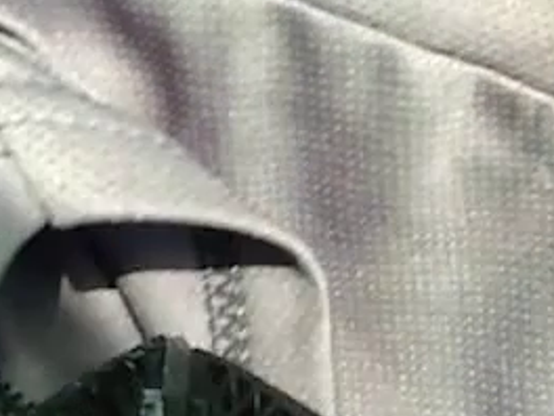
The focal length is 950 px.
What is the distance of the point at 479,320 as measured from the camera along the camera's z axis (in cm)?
15.0

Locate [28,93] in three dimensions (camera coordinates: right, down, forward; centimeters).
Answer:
(-3.3, -1.5, 12.5)

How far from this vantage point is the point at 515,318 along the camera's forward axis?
5.96 inches

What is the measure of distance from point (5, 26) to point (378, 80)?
0.053 metres

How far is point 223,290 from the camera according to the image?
134mm

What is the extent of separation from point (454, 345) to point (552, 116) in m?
0.038

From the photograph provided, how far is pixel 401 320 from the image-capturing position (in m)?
0.147

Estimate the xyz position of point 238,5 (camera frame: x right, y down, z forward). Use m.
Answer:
(-0.005, -0.028, 0.132)

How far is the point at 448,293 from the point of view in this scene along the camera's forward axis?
0.484ft

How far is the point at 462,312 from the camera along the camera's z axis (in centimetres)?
14.9

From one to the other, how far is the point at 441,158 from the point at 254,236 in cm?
3.1

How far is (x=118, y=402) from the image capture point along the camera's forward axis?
11.6cm

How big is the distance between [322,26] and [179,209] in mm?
34

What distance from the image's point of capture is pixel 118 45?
0.434 feet
